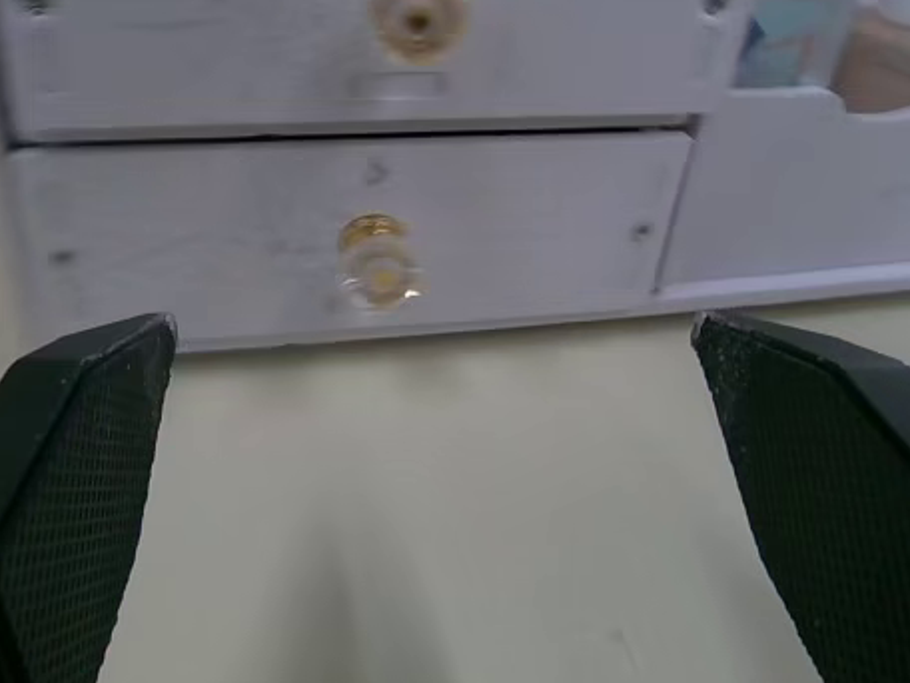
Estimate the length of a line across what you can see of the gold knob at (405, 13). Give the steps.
Actual size ≈ 1.9 cm
Edge pixels: (372, 13), (465, 13)
Size in the image = 465 - 372 = 93 px
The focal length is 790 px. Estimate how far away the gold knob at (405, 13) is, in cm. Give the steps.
Distance = focal length * actual size / size in the image = 790 * 1.9 / 93 = 16.1 cm
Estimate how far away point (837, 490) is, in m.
0.072
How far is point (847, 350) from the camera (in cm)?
7.8
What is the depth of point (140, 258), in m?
0.164
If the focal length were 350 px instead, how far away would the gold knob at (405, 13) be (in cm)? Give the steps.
Distance = focal length * actual size / size in the image = 350 * 1.9 / 93 = 7.2 cm
